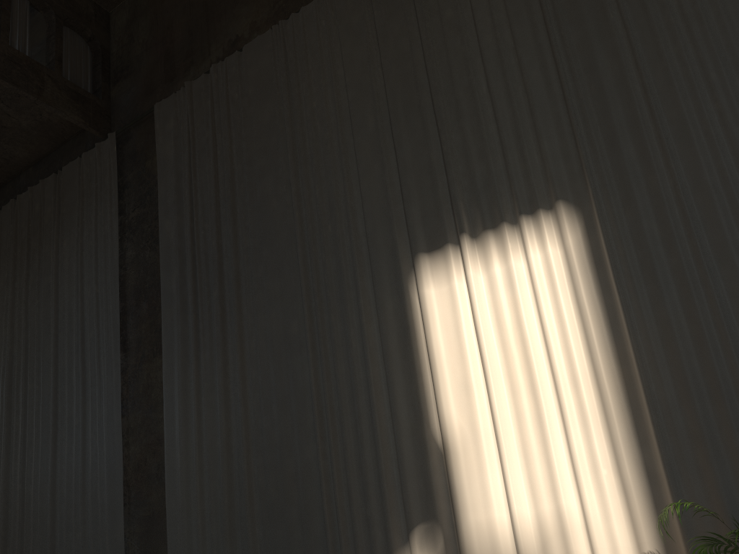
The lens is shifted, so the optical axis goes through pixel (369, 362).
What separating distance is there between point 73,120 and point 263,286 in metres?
5.15

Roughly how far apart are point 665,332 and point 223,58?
25.6 feet

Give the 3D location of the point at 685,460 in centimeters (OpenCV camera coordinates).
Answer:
(264, 82, 531)

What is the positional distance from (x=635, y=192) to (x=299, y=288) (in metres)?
3.98

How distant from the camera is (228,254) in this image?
8.76 metres

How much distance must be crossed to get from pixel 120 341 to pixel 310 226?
13.0 feet

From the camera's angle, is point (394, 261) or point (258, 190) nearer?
point (394, 261)

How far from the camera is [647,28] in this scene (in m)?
6.13

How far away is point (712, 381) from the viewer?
528 centimetres

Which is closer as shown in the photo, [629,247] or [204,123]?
[629,247]

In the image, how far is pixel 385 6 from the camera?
26.2ft

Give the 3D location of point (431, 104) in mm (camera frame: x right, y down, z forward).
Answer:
(717, -2998, 7373)

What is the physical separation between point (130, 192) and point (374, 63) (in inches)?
190

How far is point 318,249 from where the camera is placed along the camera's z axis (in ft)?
25.9

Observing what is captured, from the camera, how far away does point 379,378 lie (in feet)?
23.3

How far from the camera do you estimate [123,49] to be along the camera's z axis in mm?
11353

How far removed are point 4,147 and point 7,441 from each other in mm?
5464

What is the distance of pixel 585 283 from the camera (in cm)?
600

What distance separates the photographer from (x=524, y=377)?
619cm

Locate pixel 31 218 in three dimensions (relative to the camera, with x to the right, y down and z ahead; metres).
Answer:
(-6.23, -2.65, 11.69)

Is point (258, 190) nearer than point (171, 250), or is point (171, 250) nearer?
point (258, 190)

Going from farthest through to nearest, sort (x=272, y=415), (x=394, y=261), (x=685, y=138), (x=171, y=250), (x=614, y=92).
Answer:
(x=171, y=250)
(x=272, y=415)
(x=394, y=261)
(x=614, y=92)
(x=685, y=138)

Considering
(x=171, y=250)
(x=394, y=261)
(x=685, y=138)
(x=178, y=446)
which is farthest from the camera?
(x=171, y=250)
